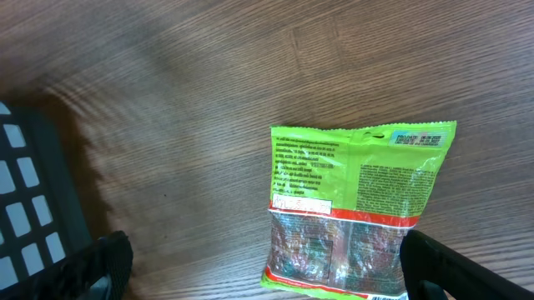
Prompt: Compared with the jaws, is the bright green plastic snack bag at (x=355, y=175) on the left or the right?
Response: Going by the photo, right.

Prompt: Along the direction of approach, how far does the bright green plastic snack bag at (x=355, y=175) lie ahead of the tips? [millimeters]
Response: Estimated 118 millimeters.

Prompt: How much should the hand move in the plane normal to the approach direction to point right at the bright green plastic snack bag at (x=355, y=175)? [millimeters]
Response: It's 71 millimeters to the right and 42 millimeters down in the gripper's frame.

